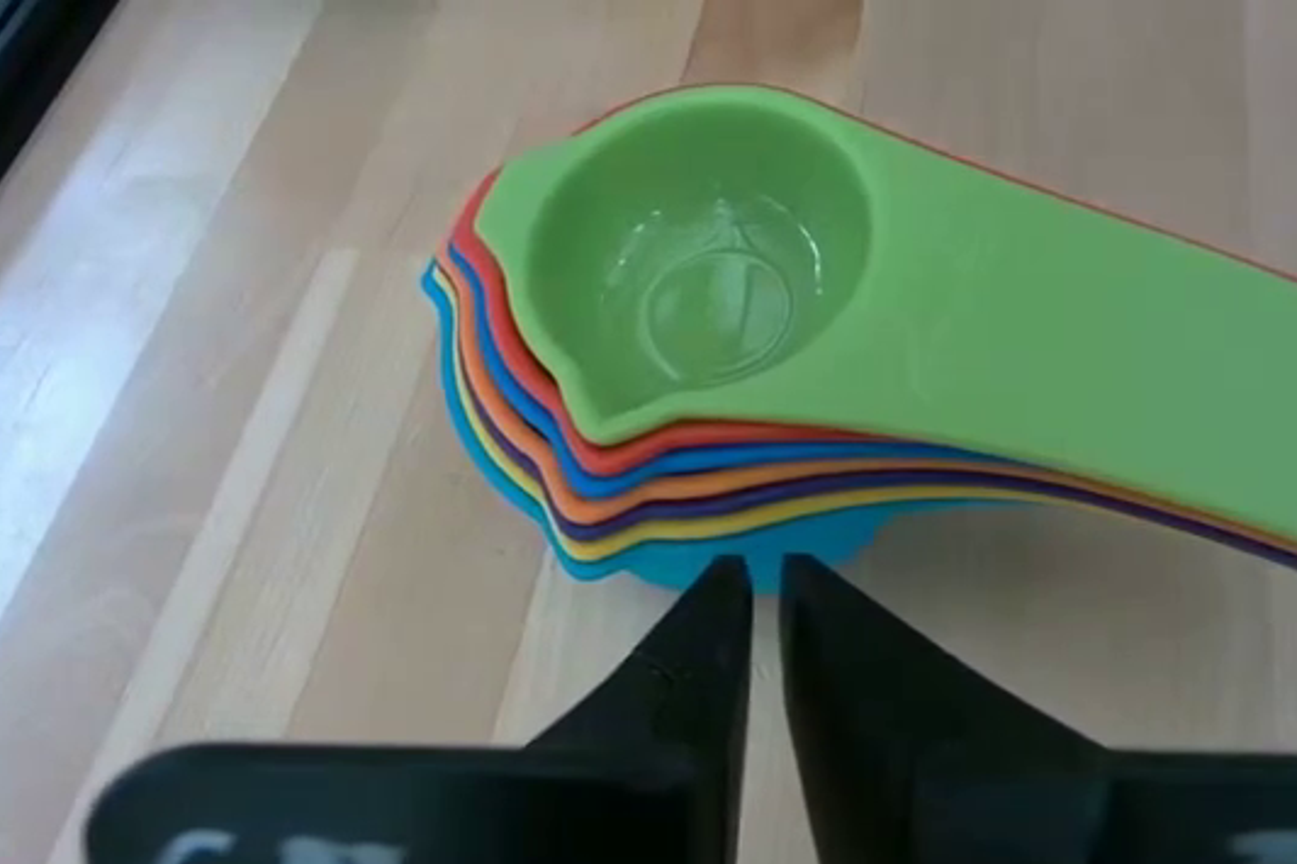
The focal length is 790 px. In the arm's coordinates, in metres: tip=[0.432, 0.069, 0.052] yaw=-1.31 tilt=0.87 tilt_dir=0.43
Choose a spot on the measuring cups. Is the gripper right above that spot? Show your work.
Measuring cups: pixel (877, 317)
Spot straight below the gripper: (790, 668)
Offset right in the picture: about 0.019 m
Offset up in the picture: about 0.027 m
Picture right, in the arm's axes = (cos(yaw), sin(yaw)) = (cos(-1.31), sin(-1.31)) = (0.258, -0.966)
Picture up, in the arm's axes = (-sin(yaw), cos(yaw)) = (0.966, 0.258)
Move = offset right * picture right + offset up * picture up = 0.019 * (0.258, -0.966) + 0.027 * (0.966, 0.258) = (0.031, -0.011) m
Goal = tip + move = (0.432, 0.069) + (0.031, -0.011) = (0.463, 0.058) m
Distance to move = sqrt(0.031^2 + (-0.011)^2) = 0.033 m
Lined up (within 0.02 m)? 0.033 >= 0.02, so no
